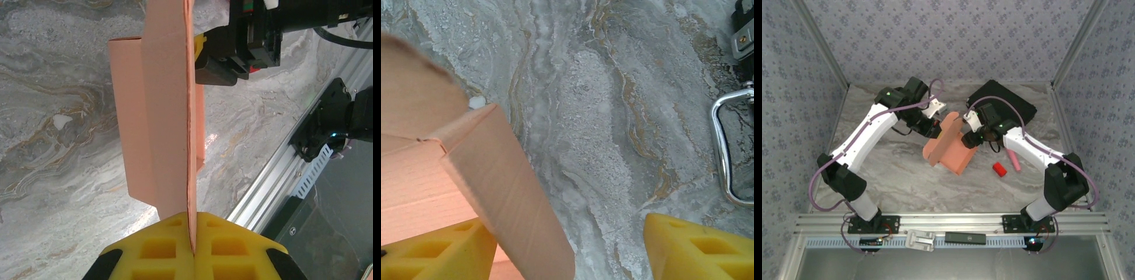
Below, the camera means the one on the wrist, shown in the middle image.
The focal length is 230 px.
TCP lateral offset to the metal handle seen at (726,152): Right by 14.3 cm
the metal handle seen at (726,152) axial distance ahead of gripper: 11.1 cm
